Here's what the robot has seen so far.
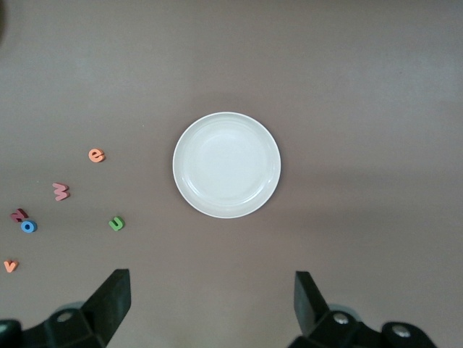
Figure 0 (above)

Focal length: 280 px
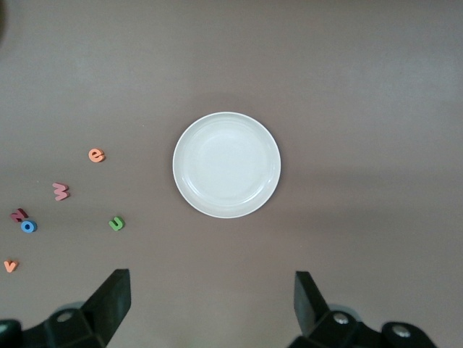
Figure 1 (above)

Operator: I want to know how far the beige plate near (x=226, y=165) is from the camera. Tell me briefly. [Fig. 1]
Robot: 534 mm from the camera.
